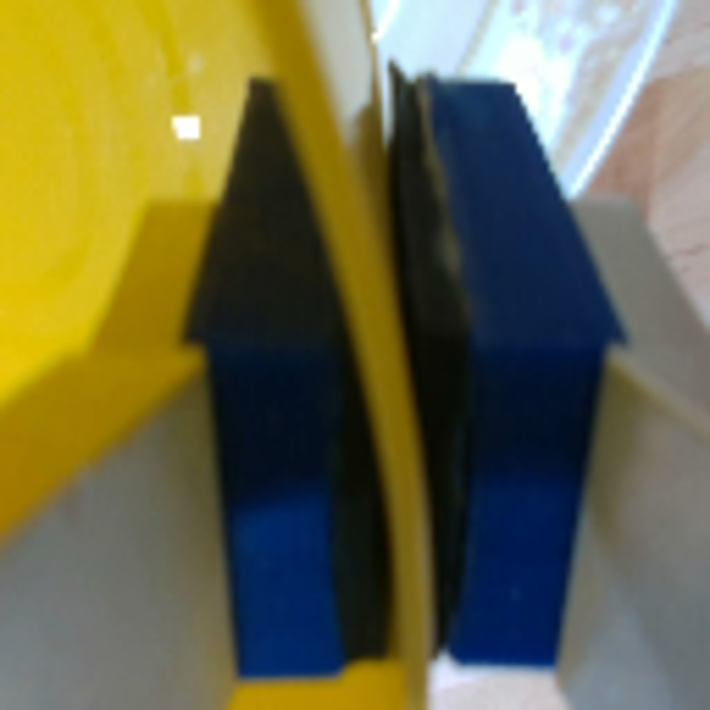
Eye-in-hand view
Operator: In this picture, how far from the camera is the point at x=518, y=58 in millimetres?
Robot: 170 millimetres
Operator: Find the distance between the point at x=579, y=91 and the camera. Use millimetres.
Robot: 170 millimetres
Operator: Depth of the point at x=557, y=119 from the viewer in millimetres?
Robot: 173 millimetres
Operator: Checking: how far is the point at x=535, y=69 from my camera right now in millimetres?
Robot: 171 millimetres
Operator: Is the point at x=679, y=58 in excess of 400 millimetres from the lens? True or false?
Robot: false
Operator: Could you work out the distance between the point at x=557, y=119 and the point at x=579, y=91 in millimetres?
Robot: 7 millimetres
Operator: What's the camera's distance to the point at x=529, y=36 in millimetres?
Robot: 167 millimetres
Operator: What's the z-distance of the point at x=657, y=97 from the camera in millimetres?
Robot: 188 millimetres
